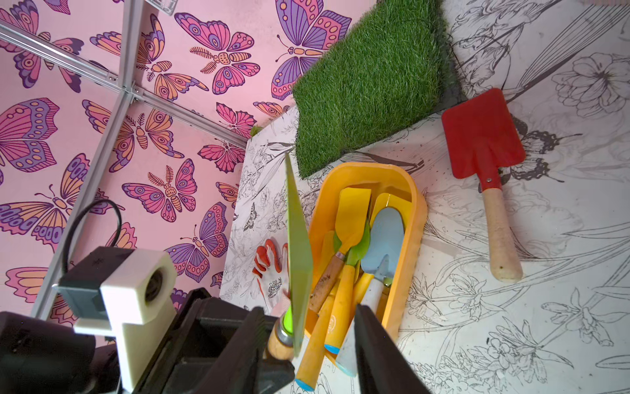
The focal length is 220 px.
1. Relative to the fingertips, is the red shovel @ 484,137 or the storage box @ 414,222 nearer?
storage box
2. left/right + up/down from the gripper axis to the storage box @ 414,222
right 11.7 cm, down 5.1 cm
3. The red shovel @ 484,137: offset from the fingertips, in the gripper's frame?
right 20.5 cm, up 2.7 cm, forward 20.0 cm
